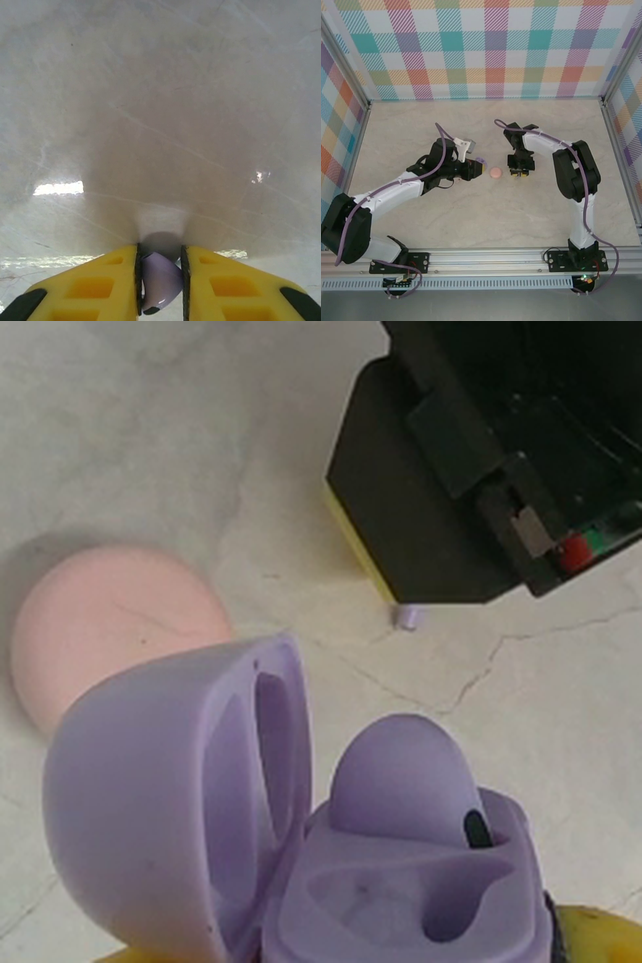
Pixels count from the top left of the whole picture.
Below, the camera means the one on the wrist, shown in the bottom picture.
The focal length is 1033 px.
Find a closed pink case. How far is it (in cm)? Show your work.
Location: (114, 625)
Edge pixels: (12, 671), (194, 574)
Size in pixels = sqrt((194 - 12)**2 + (671 - 574)**2) = 206 px
Physical size ~ 4.5 cm
Distance = focal length * physical size / size in pixels = 1033 * 4.5 / 206 = 22.6 cm
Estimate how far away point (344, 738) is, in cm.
26.5
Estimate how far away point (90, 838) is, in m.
0.068
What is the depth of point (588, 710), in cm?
31.6
